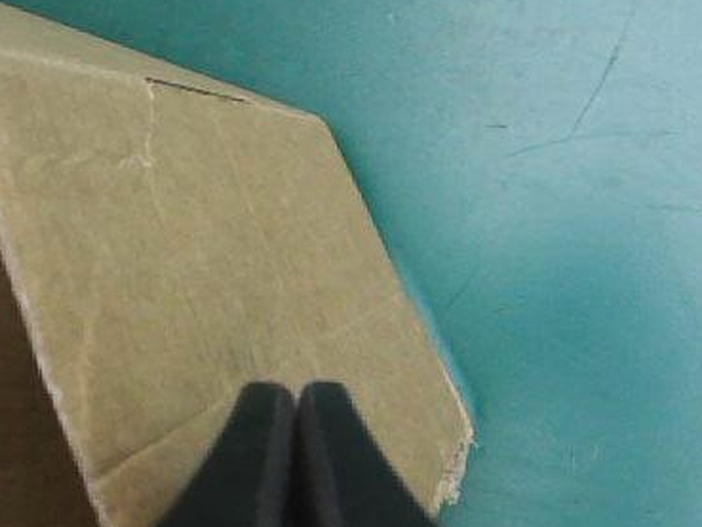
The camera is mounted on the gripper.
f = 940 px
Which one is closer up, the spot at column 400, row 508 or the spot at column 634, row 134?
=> The spot at column 400, row 508.
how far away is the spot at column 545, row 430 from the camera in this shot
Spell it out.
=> Twenty-eight centimetres.
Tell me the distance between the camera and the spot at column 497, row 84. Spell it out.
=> Twenty-eight centimetres.
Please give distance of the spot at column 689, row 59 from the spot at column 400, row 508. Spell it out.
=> Twenty-two centimetres.
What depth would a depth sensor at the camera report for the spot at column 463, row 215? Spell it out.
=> Twenty-nine centimetres.
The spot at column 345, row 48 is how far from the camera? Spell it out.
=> Twenty-nine centimetres.
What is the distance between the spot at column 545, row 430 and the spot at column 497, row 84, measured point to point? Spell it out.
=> Ten centimetres.
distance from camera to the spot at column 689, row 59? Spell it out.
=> Twenty-seven centimetres.
